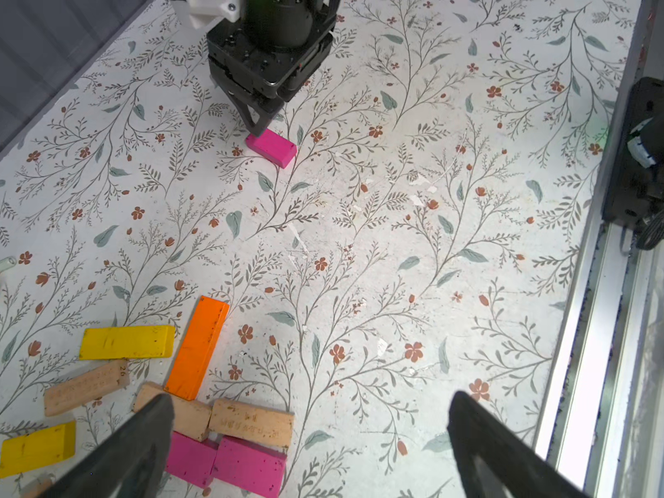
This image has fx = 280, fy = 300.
### If the robot visits the dark pink block at (249, 465) first and then the yellow block at (47, 447), which way does it travel between them, right or left?
left

### If x-coordinates increased from the right edge toward the left edge, would the yellow block at (47, 447) have a higher x-coordinate than the orange block at (196, 350)?
yes

### If the image were mistakenly rotated 180 degrees, which side of centre would the orange block at (196, 350) land on, right or left?
right

